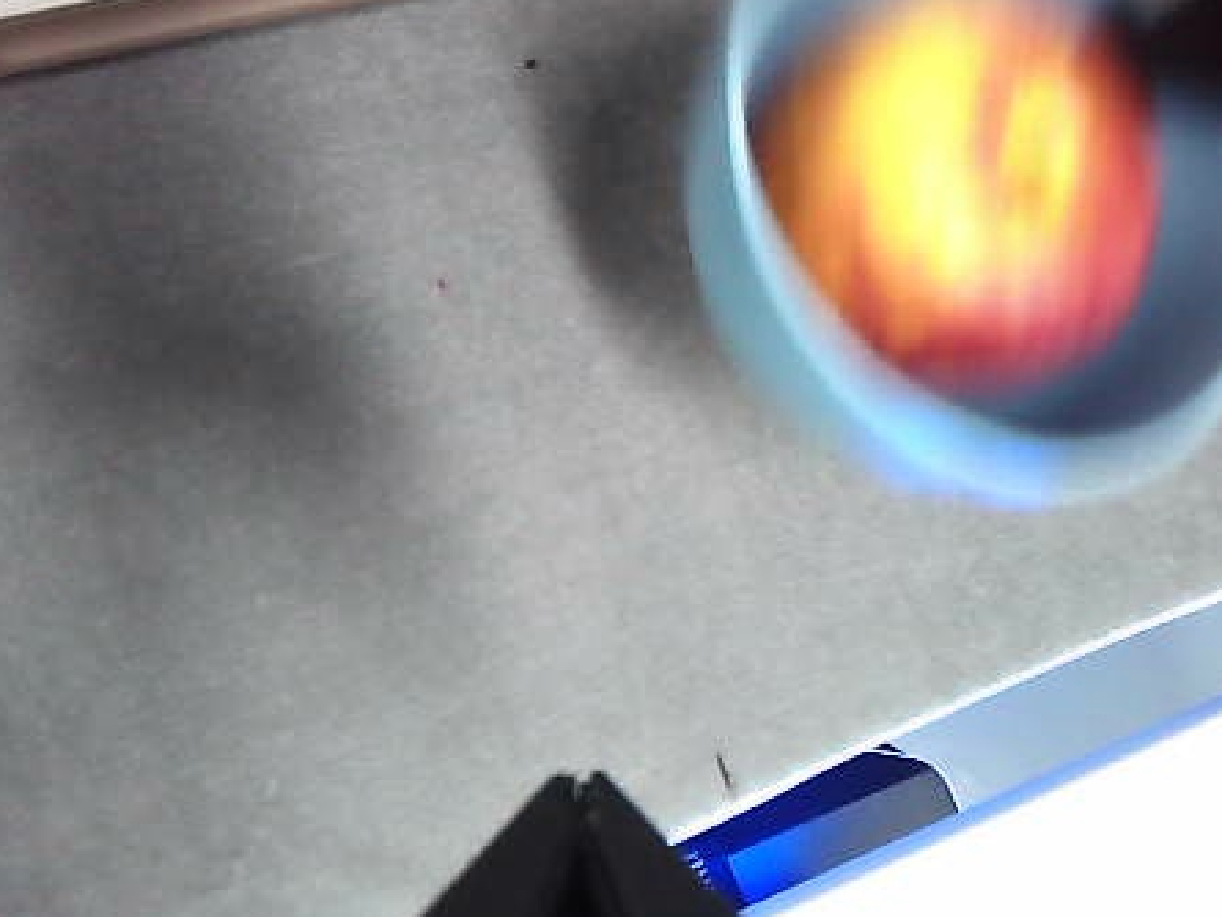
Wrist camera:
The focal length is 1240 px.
For a 4 centimetres opening, is the apple narrow enough?

no

